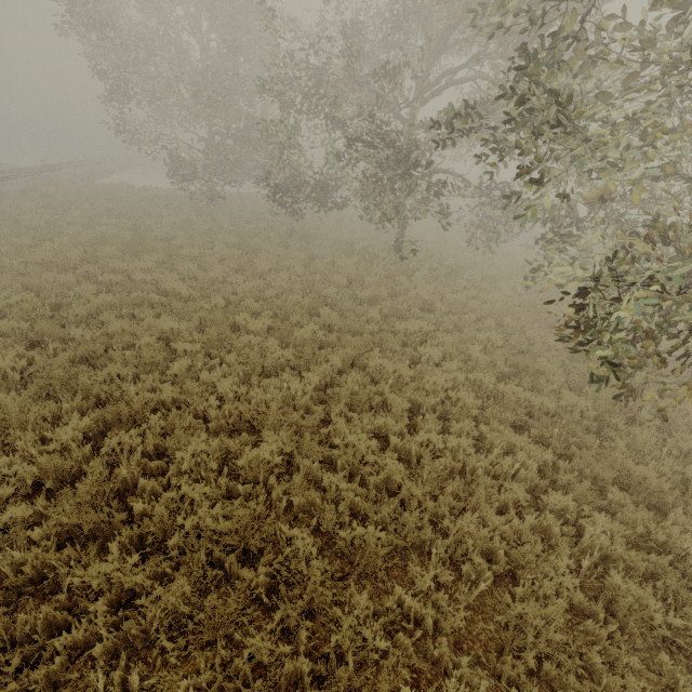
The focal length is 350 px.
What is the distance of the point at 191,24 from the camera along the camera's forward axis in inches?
841

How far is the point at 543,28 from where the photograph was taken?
10.5 m

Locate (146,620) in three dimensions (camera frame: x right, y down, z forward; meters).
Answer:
(-2.01, 2.76, 3.48)

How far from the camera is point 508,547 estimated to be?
4.64 m

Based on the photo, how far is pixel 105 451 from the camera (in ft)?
16.1

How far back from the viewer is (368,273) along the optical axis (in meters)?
13.7

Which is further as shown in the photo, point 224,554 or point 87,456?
point 87,456

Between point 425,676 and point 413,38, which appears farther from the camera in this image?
point 413,38

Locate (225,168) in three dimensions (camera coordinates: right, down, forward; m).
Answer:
(-7.70, -11.37, 22.11)

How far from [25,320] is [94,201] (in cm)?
1659

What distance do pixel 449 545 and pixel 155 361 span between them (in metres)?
6.26

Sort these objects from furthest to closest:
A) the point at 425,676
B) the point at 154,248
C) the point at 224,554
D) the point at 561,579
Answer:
the point at 154,248, the point at 561,579, the point at 224,554, the point at 425,676

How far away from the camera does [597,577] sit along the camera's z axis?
445 cm

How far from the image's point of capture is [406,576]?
4215 mm

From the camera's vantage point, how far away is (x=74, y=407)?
5.73m

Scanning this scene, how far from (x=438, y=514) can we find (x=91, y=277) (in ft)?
38.5

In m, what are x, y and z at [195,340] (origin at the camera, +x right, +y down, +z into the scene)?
(-3.60, -0.14, 8.26)

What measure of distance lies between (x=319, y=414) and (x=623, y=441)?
550cm

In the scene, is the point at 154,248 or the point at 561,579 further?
the point at 154,248

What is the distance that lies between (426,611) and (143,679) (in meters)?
2.79

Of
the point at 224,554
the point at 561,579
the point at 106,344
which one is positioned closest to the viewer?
the point at 224,554

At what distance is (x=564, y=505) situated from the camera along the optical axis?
196 inches
